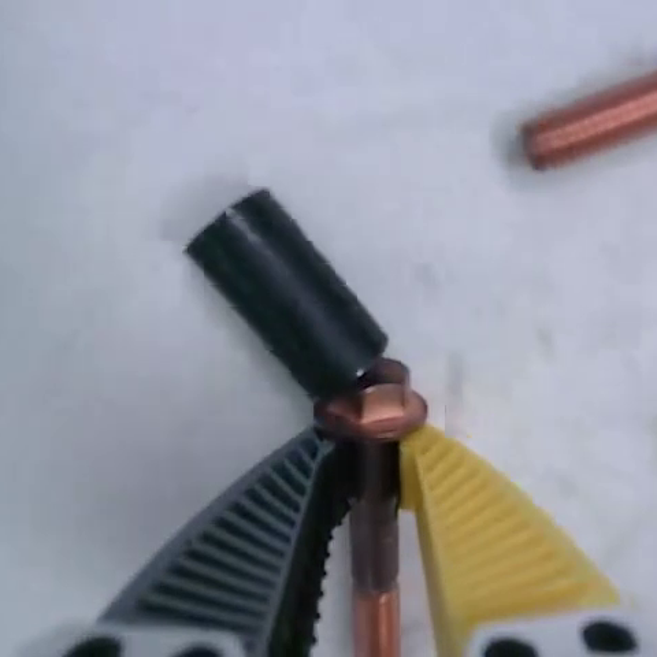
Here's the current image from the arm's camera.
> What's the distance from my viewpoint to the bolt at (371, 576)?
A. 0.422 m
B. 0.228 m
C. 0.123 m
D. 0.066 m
C. 0.123 m
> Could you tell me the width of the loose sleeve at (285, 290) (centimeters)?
1.9 cm.
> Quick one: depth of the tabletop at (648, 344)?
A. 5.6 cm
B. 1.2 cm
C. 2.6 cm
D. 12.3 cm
D. 12.3 cm
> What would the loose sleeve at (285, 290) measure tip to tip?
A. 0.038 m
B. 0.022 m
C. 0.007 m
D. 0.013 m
A. 0.038 m
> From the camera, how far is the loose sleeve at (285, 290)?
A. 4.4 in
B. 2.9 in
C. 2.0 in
A. 4.4 in
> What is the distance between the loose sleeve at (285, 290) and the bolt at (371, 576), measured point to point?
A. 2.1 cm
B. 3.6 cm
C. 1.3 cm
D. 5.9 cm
D. 5.9 cm
